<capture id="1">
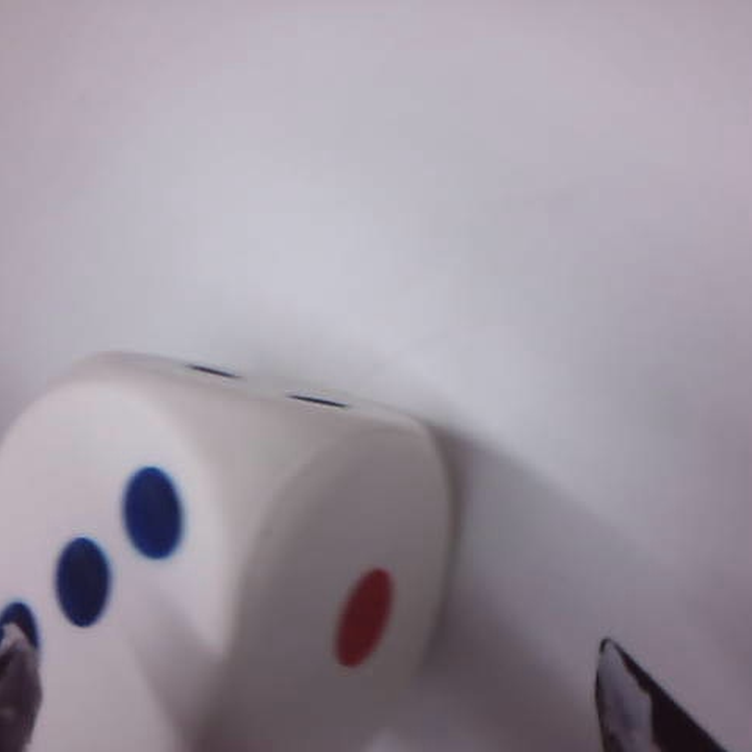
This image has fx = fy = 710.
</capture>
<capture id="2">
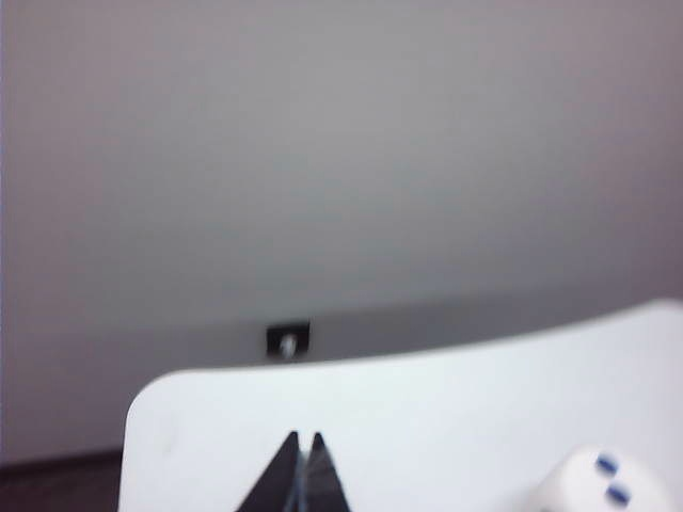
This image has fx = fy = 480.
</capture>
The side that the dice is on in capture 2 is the right.
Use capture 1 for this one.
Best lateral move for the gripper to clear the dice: right.
